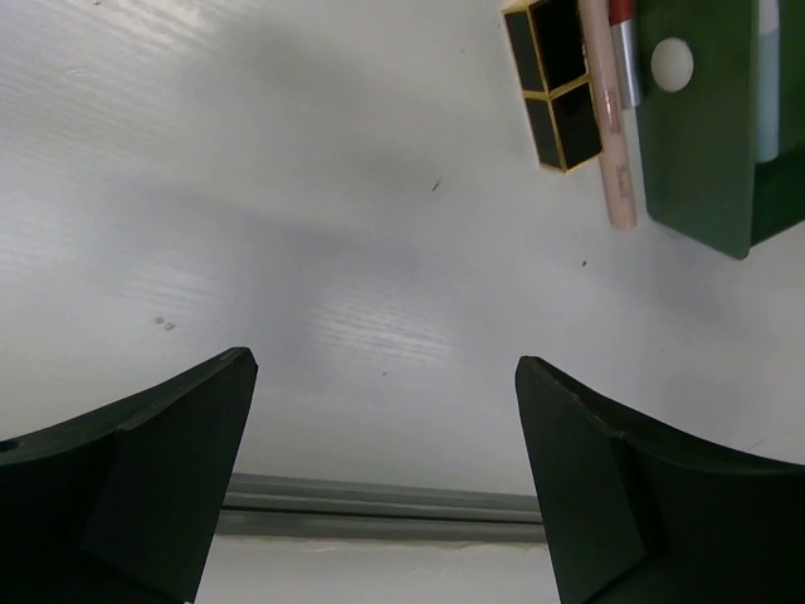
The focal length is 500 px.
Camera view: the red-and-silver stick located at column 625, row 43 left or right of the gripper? right
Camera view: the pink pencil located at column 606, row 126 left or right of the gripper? right
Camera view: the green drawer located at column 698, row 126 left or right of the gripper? right
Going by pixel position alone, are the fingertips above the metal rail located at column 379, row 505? Yes
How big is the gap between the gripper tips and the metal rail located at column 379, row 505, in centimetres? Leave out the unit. 20.9
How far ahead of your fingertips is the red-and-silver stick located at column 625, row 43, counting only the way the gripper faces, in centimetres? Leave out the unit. 15.4
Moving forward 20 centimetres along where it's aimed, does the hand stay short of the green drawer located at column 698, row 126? No
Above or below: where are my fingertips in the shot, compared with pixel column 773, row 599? Above
